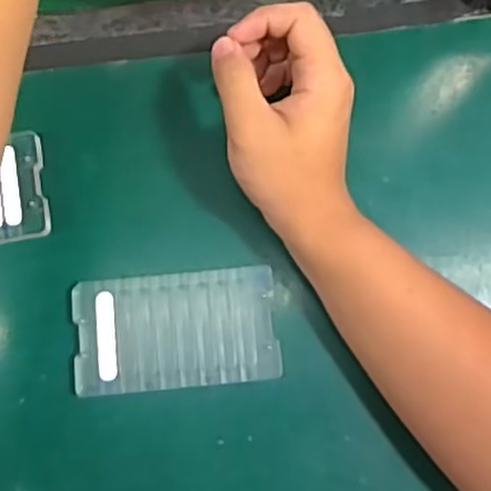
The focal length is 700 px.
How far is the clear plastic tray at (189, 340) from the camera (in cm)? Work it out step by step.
Opposite edges: (76, 341), (274, 324)
Actual size: about 12.1 cm
Apparent size = sqrt((274 - 76)^2 + (341 - 324)^2) = 199 px
Depth = focal length * actual size / apparent size = 700 * 12.1 / 199 = 42.6 cm
